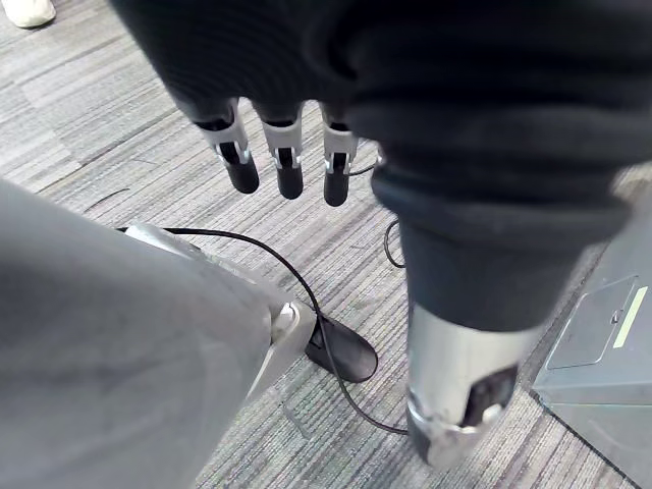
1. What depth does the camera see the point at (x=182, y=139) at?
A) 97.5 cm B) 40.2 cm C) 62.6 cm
C) 62.6 cm
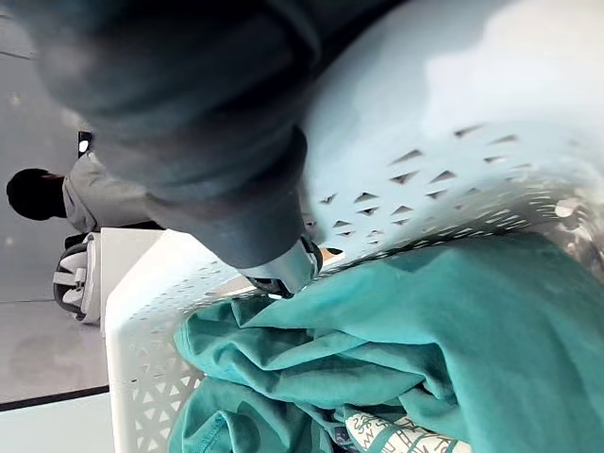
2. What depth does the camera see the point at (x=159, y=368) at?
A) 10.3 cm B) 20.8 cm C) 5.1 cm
B) 20.8 cm
